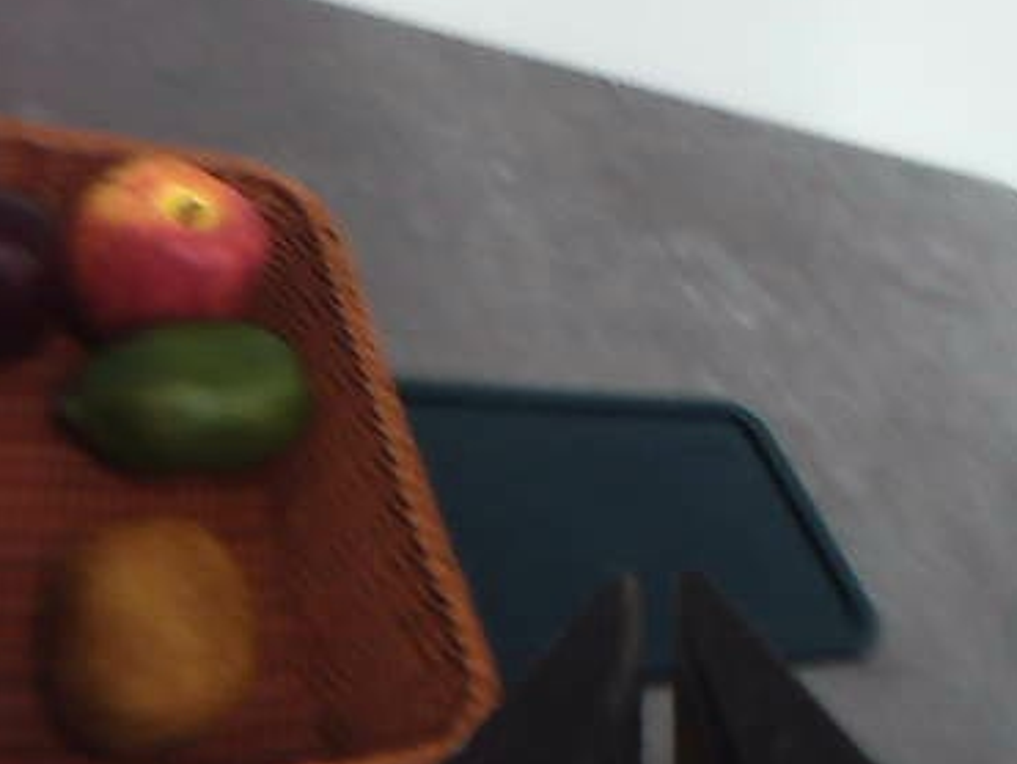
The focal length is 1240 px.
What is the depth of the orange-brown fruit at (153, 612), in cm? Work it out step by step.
Physical span ≈ 6.7 cm
Edges: (153, 518), (153, 751)
Span in the image = 751 - 518 = 233 px
Distance = focal length * physical span / span in the image = 1240 * 6.7 / 233 = 35.7 cm
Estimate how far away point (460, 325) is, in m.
0.64
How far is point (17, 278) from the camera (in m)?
0.43
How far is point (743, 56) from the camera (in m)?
1.01
